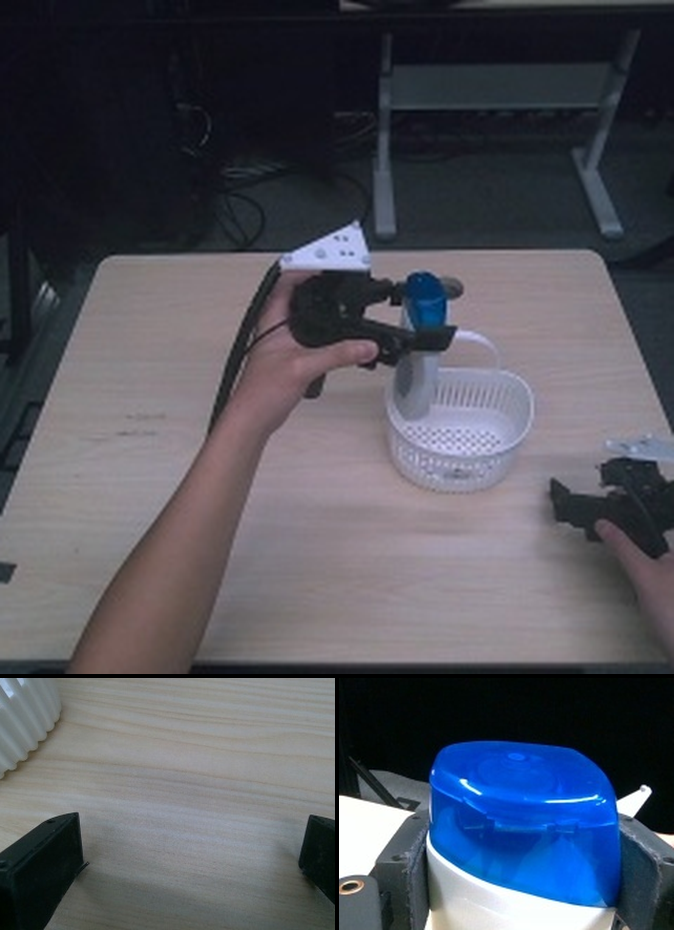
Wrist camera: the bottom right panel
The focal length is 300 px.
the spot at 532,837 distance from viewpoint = 0.069 meters
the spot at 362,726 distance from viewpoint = 1.280 meters
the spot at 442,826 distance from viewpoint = 0.075 meters
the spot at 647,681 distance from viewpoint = 0.853 meters
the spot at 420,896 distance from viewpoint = 0.078 meters
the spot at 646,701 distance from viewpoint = 0.878 meters
